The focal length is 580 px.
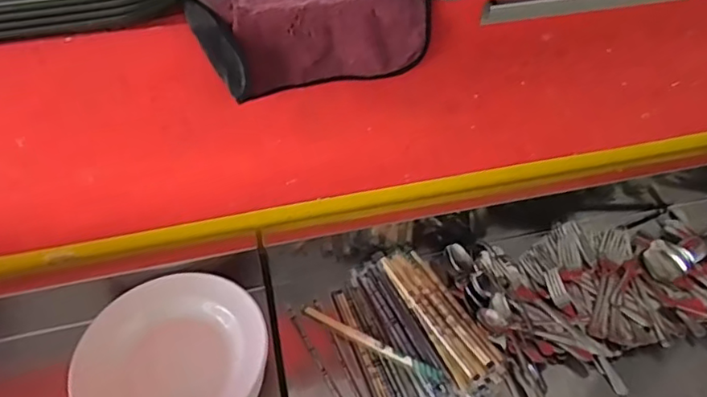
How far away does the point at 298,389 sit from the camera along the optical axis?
0.778 metres

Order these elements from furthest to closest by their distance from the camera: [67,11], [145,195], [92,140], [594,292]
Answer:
[594,292]
[145,195]
[92,140]
[67,11]

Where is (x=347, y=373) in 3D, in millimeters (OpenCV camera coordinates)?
(-7, 226, 782)

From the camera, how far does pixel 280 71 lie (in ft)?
2.147

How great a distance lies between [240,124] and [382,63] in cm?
19.1

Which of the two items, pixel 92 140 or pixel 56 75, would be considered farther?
pixel 92 140

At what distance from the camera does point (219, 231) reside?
2.723 feet

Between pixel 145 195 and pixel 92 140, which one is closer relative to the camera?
pixel 92 140

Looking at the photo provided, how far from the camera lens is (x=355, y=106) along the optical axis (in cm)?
72.4

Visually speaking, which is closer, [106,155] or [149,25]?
[149,25]

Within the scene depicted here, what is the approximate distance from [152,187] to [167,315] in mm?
161

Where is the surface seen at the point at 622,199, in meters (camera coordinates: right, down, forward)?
(0.463, 0.001, 1.000)

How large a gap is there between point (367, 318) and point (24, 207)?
1.512ft

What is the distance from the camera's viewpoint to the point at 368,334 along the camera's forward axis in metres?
0.801

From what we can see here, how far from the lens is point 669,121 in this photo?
2.930ft

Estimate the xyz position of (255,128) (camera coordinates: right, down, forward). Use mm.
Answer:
(-123, -89, 730)

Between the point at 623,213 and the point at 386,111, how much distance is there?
0.493 meters

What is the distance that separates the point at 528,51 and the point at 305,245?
443mm

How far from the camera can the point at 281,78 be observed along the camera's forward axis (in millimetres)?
659

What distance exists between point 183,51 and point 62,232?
321 mm

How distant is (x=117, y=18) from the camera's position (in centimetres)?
60.0

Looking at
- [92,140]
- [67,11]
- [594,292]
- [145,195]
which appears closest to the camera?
[67,11]

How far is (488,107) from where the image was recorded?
2.581ft
